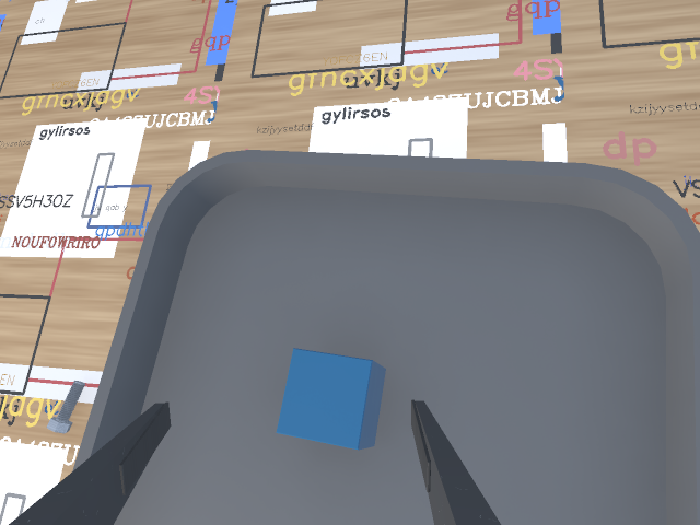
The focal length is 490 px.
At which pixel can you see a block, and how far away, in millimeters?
[331,399], 185 millimeters

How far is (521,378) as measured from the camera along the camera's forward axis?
0.203 metres

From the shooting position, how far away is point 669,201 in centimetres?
18.6

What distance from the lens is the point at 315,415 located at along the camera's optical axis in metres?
0.185

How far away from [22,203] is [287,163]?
18.6cm

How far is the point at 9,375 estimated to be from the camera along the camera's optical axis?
0.265 meters

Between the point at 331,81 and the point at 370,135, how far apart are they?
44mm

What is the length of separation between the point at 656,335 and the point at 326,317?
0.455 ft

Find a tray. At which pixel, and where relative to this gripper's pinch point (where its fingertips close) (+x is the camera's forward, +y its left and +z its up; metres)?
(456,321), offset (0.054, -0.067, 0.024)

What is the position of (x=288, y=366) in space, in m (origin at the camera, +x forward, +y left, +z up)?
(0.227, 0.029, -0.049)

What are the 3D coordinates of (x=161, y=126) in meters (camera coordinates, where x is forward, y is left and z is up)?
(0.295, 0.114, 0.082)

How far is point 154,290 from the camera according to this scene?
238 mm

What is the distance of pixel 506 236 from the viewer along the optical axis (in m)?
0.223

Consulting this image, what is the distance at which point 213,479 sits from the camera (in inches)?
8.63

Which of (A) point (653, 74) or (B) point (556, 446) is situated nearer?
(B) point (556, 446)

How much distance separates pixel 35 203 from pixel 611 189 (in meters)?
0.315

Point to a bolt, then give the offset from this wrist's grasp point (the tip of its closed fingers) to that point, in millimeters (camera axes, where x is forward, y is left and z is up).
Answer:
(67, 409), offset (81, 121, -23)

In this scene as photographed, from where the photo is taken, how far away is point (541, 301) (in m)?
0.211

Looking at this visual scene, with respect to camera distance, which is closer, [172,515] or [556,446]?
[556,446]

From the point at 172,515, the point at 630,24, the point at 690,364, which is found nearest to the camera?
the point at 690,364
